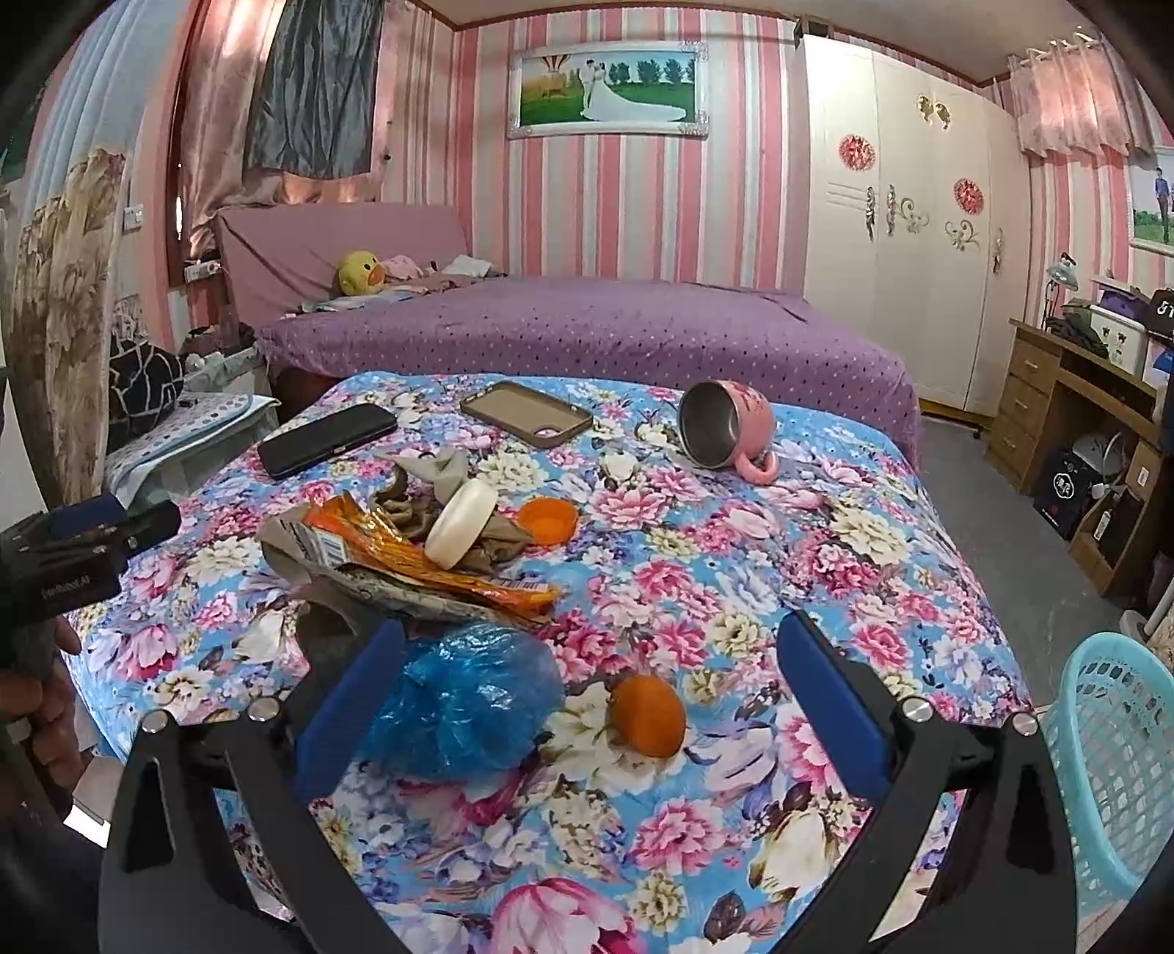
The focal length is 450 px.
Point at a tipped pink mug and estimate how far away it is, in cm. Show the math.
Position in the image: (727, 426)
Opposite edges: (727, 380), (727, 468)
Apparent span = 468 − 380 = 88 px
Actual span ≈ 7.5 cm
Depth = focal length × actual span ÷ apparent span = 450 × 7.5 ÷ 88 = 38.4 cm
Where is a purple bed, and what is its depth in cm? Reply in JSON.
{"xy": [588, 323], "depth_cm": 108.2}
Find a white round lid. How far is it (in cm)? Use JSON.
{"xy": [459, 525], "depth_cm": 24.9}
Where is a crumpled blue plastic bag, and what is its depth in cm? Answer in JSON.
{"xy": [470, 698], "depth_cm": 14.7}
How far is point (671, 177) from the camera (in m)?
2.344
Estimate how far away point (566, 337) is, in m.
1.056
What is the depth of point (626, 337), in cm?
103.6
